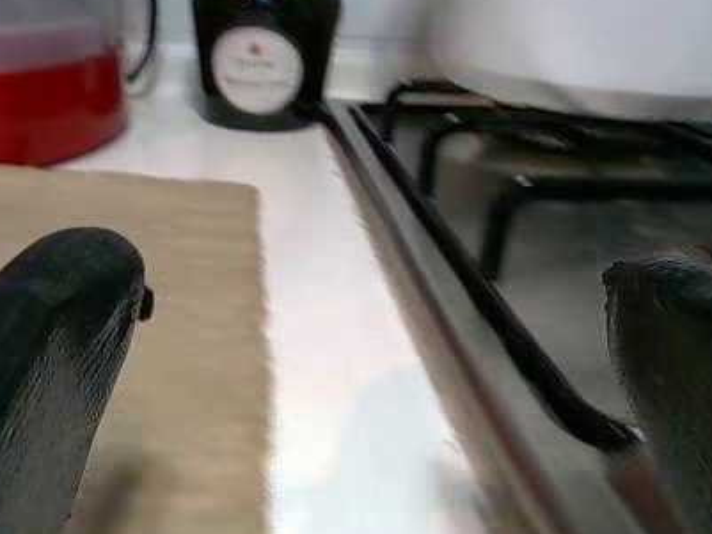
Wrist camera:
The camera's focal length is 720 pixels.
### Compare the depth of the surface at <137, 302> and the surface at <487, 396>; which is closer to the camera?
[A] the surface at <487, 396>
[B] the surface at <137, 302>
[B] the surface at <137, 302>

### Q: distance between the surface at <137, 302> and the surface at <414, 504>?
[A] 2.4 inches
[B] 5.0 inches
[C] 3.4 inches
[C] 3.4 inches

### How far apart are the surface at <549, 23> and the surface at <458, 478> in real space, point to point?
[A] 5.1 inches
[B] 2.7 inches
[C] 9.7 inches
[C] 9.7 inches

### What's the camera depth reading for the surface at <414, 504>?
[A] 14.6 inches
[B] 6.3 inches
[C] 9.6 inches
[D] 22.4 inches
[B] 6.3 inches

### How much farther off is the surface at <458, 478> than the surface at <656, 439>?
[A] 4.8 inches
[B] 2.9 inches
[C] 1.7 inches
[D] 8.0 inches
[B] 2.9 inches

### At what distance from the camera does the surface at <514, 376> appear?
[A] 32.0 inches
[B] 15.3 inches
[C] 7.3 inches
[C] 7.3 inches

